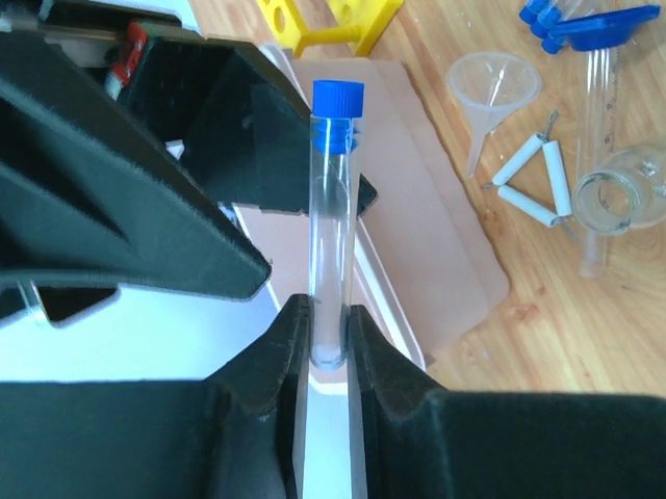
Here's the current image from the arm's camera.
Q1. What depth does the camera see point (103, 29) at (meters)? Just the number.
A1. 0.134

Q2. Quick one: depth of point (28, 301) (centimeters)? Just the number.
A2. 19.8

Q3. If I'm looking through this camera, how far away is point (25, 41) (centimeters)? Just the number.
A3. 9.7

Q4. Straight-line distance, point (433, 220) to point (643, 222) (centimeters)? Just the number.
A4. 15.9

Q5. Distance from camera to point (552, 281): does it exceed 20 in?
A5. nope

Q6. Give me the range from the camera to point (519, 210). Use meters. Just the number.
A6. 0.368

